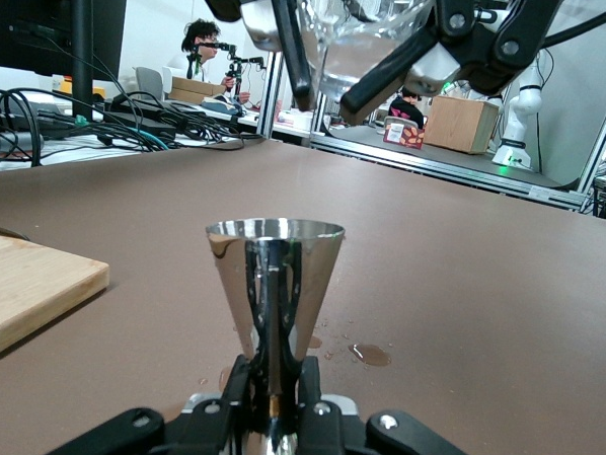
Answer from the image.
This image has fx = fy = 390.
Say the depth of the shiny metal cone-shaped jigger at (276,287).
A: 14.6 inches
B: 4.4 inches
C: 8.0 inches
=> B
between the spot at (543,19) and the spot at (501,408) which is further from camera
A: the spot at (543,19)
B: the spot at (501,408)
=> B
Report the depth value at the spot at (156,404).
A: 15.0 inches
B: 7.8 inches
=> B
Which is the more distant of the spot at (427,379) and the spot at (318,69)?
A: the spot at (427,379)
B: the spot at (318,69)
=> A
